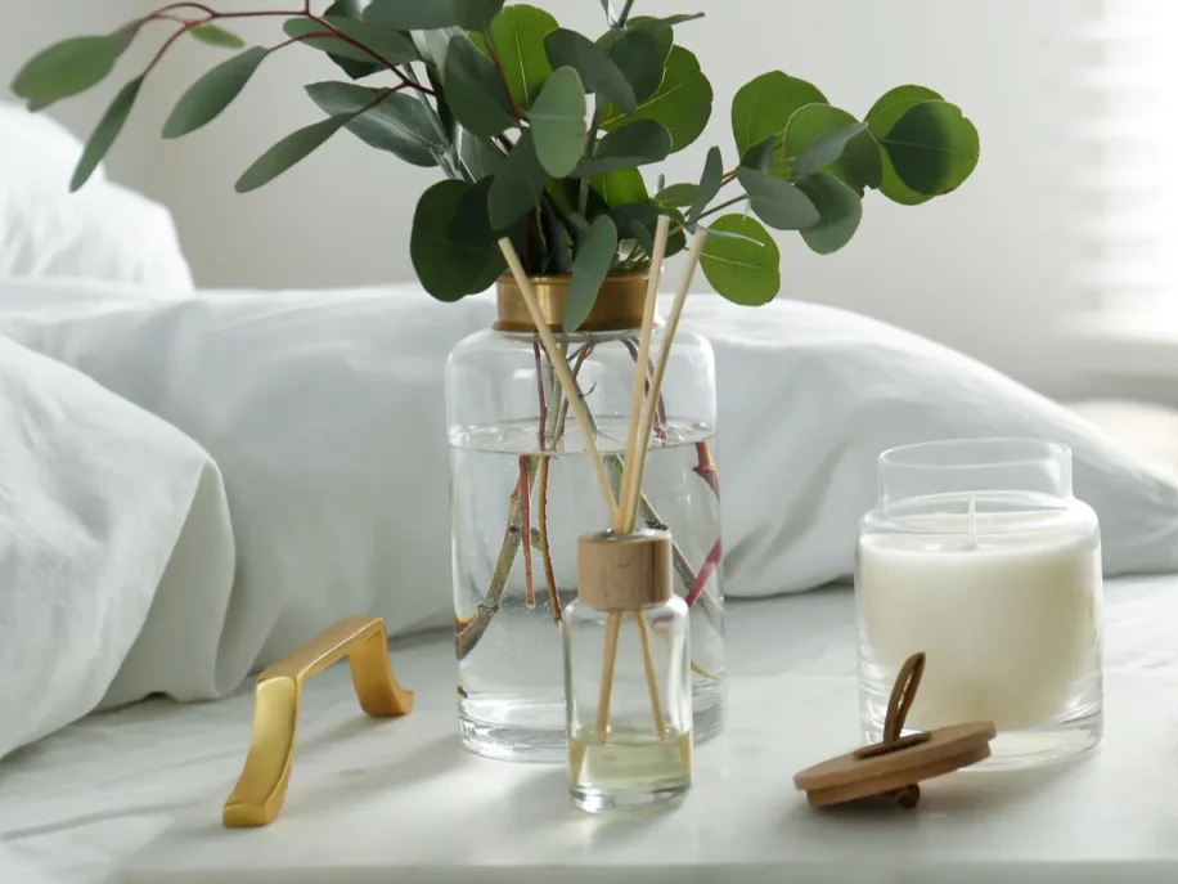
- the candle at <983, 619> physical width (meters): 0.088
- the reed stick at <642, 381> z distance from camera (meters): 0.994
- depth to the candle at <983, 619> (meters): 1.007
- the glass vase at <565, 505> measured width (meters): 0.100
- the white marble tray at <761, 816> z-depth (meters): 0.968
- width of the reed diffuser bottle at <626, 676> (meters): 0.042
